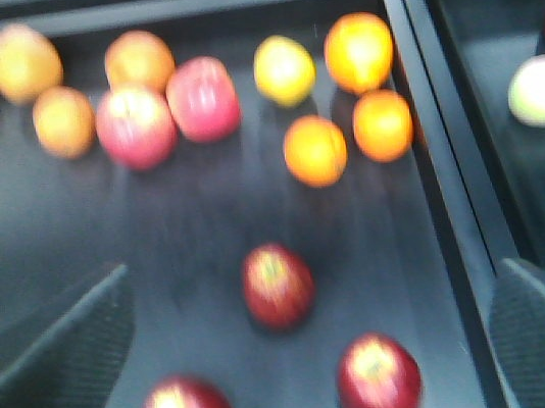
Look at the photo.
The gripper's remaining advance to be level with the dark red apple at pixel (380, 379) is 21 cm.
With the gripper as reference, the dark red apple at pixel (380, 379) sits to the right.
